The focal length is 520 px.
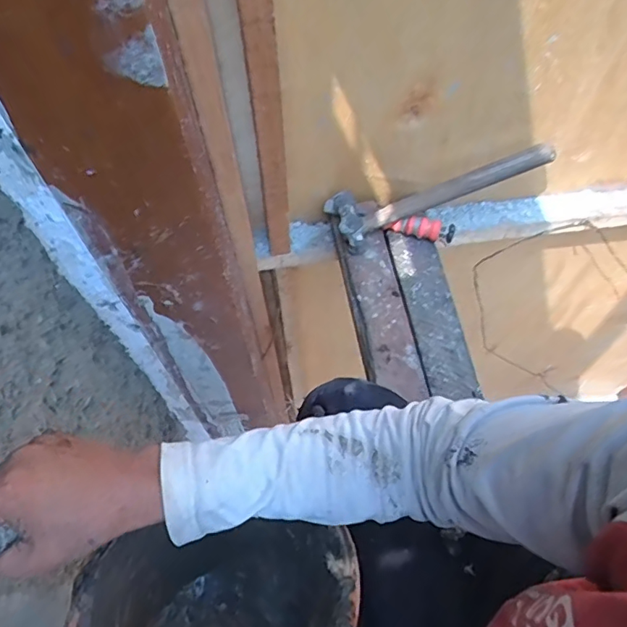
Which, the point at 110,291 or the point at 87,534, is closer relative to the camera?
the point at 87,534

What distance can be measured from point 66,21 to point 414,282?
21.39 inches

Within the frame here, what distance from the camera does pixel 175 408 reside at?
107.3 centimetres

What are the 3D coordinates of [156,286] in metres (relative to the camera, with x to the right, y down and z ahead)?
(-0.212, -0.037, 0.697)

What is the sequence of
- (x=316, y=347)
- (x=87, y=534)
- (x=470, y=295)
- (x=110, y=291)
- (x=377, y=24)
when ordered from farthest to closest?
(x=316, y=347), (x=470, y=295), (x=110, y=291), (x=377, y=24), (x=87, y=534)

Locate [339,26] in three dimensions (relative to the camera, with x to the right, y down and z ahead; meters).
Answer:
(0.029, -0.325, 0.586)

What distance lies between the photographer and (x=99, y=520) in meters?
0.343

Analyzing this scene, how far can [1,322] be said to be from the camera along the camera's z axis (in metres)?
0.504

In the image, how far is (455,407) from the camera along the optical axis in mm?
397

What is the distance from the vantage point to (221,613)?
1.984 feet

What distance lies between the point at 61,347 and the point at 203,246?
207 mm

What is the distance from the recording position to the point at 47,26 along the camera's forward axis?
0.393 m

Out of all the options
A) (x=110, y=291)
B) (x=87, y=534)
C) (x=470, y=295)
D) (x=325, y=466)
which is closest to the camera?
(x=87, y=534)

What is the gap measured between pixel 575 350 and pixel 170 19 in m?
1.463

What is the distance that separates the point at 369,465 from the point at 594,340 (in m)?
1.352

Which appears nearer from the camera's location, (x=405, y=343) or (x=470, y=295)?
(x=405, y=343)

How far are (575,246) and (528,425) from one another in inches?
32.58

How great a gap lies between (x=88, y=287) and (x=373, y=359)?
39.7cm

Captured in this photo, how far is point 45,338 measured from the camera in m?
0.586

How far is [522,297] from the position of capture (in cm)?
128.7

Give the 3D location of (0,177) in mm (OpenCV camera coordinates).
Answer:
(-308, -134, 507)

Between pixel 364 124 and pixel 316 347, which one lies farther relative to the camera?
pixel 316 347

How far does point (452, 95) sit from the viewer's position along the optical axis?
27.47 inches
